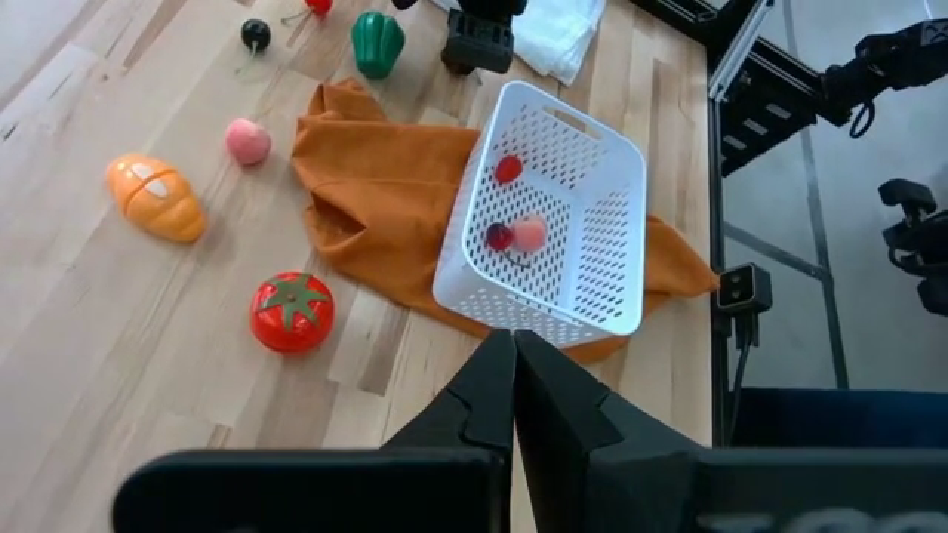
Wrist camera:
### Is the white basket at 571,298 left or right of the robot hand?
right

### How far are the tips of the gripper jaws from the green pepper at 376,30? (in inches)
16.2 inches

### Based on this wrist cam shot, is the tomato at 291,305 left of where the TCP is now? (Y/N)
Y

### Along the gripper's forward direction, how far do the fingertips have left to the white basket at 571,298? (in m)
0.308 meters

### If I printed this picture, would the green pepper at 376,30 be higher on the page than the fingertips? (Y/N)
Y

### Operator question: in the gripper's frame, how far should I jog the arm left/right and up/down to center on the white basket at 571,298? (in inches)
right: 2.9 inches, down: 4.6 inches

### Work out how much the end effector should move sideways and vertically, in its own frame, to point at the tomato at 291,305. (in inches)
left: 5.1 inches, down: 2.8 inches

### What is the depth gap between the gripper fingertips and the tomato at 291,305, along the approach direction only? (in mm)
183 millimeters

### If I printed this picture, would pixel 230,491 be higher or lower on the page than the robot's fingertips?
lower

